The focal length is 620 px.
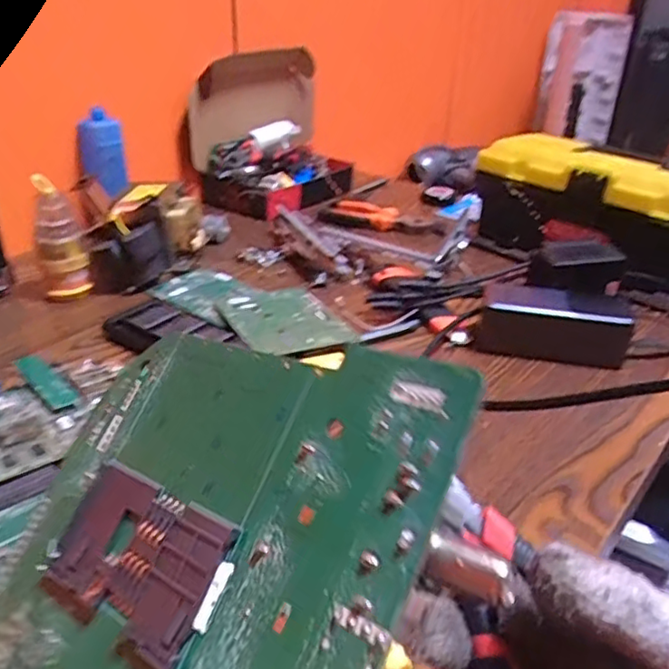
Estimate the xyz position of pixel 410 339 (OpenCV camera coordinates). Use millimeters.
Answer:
(72, 5, 593)

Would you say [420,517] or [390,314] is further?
[390,314]

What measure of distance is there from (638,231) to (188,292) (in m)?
0.464

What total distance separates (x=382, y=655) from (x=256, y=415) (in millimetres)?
61

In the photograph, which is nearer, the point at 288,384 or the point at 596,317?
the point at 288,384

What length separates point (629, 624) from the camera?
0.202 m

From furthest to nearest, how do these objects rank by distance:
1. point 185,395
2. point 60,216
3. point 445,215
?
point 445,215 → point 60,216 → point 185,395

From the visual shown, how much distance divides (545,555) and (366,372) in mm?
116

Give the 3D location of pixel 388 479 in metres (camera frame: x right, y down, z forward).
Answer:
(0.011, 0.028, 0.122)

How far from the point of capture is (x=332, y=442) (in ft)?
0.438

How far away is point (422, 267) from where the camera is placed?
2.208 ft

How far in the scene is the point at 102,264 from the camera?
642 millimetres

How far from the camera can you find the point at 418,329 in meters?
0.594

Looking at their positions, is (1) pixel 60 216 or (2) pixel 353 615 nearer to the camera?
(2) pixel 353 615

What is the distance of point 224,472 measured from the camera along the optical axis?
0.146 meters

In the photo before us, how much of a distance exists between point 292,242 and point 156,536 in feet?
1.943

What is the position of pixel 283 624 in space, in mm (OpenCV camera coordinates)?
(-10, 55, 119)

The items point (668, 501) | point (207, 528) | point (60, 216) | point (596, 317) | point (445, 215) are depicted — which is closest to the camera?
point (207, 528)

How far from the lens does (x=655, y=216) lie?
59.4 cm

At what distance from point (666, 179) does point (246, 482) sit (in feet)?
1.959

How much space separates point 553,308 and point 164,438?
44.3cm

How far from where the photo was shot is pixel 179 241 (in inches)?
27.17

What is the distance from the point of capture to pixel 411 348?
1.937 feet
